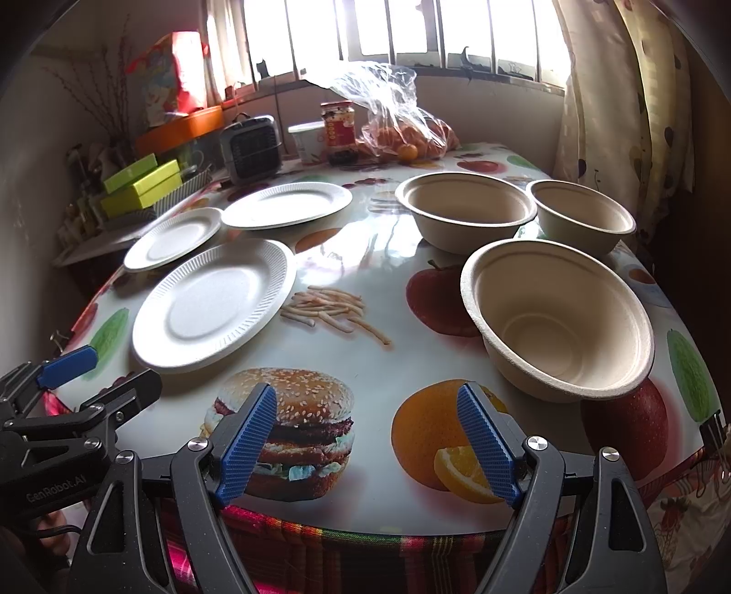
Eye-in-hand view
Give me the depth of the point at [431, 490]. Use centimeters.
11.0 cm
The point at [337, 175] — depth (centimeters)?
45.1 cm
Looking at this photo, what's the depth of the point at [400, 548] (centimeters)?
9.1 cm
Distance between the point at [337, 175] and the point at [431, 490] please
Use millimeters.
475 mm
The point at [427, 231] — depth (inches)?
8.8 in
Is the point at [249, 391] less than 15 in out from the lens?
yes
